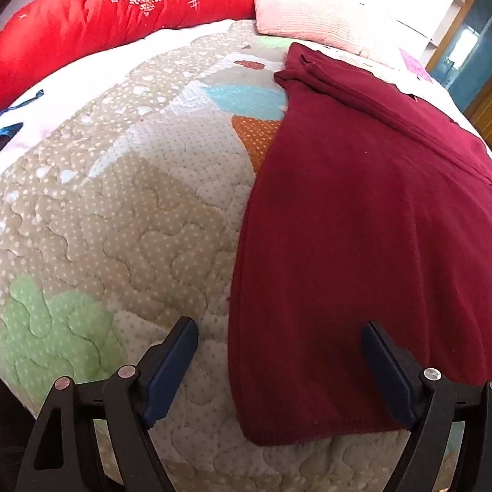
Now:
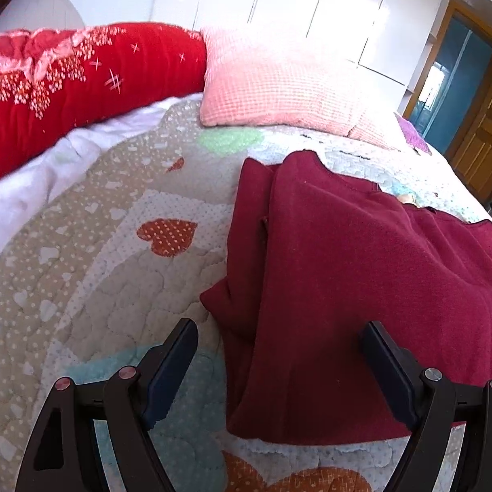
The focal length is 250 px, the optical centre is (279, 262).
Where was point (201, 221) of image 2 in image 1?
[268, 63]
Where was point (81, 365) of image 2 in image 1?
[212, 86]
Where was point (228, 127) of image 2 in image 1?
[274, 37]
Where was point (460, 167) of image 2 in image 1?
[479, 124]
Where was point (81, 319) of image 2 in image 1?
[210, 77]
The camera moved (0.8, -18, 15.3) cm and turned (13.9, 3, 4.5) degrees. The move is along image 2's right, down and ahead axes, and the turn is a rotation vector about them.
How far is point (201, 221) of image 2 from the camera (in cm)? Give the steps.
Match in image 1: (268, 63)
Lens distortion: too large to triangulate
Estimated depth: about 18.8 cm
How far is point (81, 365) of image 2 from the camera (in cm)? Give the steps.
Match in image 1: (212, 86)
Lens distortion: too large to triangulate
Estimated depth: about 9.2 cm
